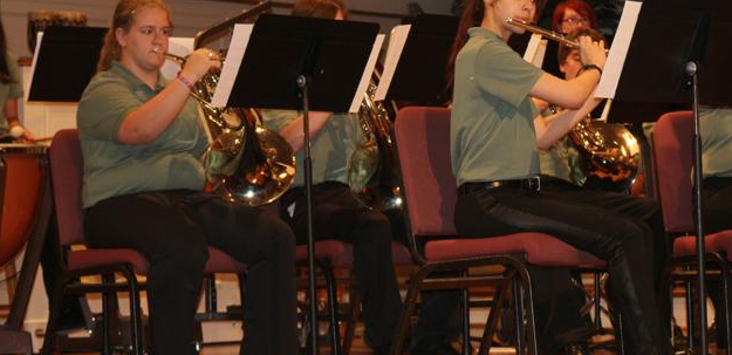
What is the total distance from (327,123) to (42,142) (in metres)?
1.31

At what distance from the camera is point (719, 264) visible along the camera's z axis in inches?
278

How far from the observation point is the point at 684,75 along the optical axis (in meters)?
6.32

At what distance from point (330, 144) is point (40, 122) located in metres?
2.77

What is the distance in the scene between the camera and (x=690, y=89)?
20.8ft

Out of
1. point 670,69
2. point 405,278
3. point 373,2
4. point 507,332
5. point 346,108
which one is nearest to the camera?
point 670,69

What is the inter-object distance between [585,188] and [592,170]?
0.20 ft

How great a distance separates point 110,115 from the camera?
7645mm

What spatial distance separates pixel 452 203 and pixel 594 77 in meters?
0.77

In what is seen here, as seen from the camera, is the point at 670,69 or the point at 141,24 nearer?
the point at 670,69

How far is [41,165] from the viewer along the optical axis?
8973 mm

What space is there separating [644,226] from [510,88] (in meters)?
0.51

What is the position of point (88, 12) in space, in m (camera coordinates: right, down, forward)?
(-1.70, -1.01, 16.25)

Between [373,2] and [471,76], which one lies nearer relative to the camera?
[471,76]

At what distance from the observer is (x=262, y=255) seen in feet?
24.9

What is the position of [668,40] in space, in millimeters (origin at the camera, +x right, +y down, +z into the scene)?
(708, -321, 6201)

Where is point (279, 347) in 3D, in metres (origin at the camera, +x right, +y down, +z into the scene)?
(-0.25, 0.48, 7.53)

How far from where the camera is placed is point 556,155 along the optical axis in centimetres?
835

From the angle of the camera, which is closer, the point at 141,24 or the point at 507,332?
the point at 141,24

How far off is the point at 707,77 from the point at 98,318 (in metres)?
4.14

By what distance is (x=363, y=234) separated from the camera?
26.5 feet

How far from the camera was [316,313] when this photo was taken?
726 centimetres

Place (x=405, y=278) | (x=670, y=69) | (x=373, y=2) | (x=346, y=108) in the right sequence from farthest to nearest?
(x=373, y=2), (x=405, y=278), (x=346, y=108), (x=670, y=69)
